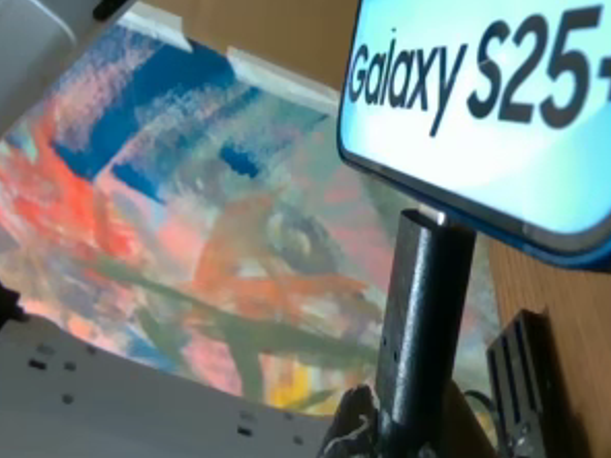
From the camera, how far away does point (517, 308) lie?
0.60 meters

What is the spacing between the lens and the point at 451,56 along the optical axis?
69 millimetres

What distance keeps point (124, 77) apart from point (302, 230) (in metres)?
0.31

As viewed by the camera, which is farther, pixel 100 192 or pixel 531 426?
pixel 100 192

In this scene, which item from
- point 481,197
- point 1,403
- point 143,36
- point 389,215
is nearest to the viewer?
point 481,197

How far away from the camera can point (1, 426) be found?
31.7 centimetres

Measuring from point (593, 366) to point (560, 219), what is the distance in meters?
0.46

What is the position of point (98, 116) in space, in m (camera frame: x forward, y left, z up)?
(0.895, 0.265, 0.147)

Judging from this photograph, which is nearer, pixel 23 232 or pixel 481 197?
pixel 481 197

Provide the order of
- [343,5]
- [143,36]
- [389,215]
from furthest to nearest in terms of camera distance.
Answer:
[389,215], [143,36], [343,5]

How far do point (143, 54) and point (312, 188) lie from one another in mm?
275

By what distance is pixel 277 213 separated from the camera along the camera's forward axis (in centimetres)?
95.4

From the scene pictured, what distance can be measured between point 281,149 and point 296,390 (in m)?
0.49

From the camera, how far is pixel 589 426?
445mm

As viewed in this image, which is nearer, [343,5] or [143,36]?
[343,5]

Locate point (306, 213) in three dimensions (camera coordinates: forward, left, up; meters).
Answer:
(0.948, -0.004, 0.023)

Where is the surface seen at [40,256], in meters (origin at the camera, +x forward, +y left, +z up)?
(1.064, 0.394, -0.040)

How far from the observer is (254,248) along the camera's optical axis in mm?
997

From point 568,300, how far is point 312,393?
0.73 meters

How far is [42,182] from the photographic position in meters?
0.98

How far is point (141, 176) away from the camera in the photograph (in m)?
0.94

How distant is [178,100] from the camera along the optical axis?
86.3 centimetres

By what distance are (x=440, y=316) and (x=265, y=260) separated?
937mm
